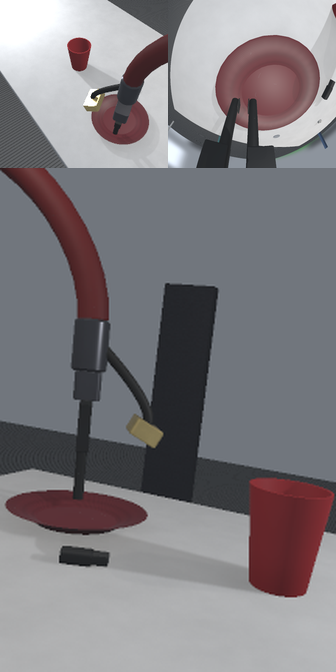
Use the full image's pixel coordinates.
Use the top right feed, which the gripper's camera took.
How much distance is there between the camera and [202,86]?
0.118 m

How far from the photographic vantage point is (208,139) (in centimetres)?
162.6

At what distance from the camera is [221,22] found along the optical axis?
75 millimetres

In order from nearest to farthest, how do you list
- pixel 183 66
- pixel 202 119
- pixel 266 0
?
pixel 266 0
pixel 183 66
pixel 202 119

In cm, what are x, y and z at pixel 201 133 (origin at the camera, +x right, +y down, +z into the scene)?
(-133.1, 131.5, 147.0)

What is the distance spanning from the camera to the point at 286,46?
79 millimetres

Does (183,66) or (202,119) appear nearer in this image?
(183,66)

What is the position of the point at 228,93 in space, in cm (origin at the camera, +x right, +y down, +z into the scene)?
(-3.4, 1.4, 10.9)

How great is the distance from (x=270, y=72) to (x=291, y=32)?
0.224 ft

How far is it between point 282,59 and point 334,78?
0.164 m

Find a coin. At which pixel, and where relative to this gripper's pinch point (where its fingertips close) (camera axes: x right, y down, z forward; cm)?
[276, 136], offset (8.8, 13.9, 8.9)

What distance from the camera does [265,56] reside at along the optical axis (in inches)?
3.50

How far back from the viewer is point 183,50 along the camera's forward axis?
0.086 meters

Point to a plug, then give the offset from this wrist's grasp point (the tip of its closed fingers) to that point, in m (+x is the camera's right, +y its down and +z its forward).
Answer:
[328,90], offset (0.181, -0.012, 0.005)

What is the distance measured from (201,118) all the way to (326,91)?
316 millimetres

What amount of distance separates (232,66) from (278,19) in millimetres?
89

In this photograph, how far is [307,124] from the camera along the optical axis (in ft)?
0.602

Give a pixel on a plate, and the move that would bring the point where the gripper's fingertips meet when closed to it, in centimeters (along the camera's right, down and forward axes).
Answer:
(269, 81), offset (3.6, -3.0, 0.4)

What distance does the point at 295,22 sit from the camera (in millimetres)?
74

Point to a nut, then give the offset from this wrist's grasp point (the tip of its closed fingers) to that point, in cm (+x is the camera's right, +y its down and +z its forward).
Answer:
(319, 121), offset (25.3, 10.9, 7.1)

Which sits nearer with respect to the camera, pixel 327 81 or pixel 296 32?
pixel 296 32
